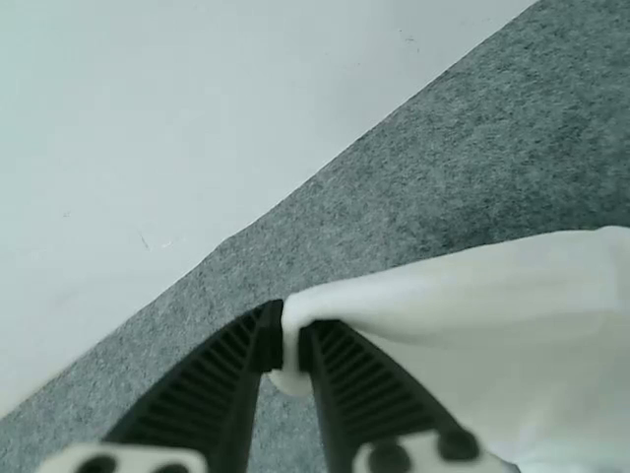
[request] Let me know the depth of the white shirt at (463, 296). Report lengths in cm. Use a full sentence.
[reply] The white shirt at (463, 296) lies at roughly 13.3 cm from the camera.
[request] Would you say the point at (16, 363) is behind the point at (618, 63), depth-wise, from the camera's view? Reply YES or NO.
[reply] YES.
[request] the depth at the point at (401, 244), in cm? Use a full sentence.
[reply] The depth at the point at (401, 244) is 26.6 cm.
[request] So how far away from us is the point at (84, 389) in this picture, in cm? Use a full sentence.
[reply] The estimated depth of the point at (84, 389) from the camera is 38.9 cm.
[request] Which is further into the scene, the point at (444, 46) or the point at (19, 321)? Use a full sentence.
[reply] Of the point at (444, 46) and the point at (19, 321), the one farther from the camera is the point at (19, 321).
[request] I'd like the distance from the camera to the point at (31, 443). Report lengths in cm. Use a full sentence.
[reply] The depth at the point at (31, 443) is 40.0 cm.
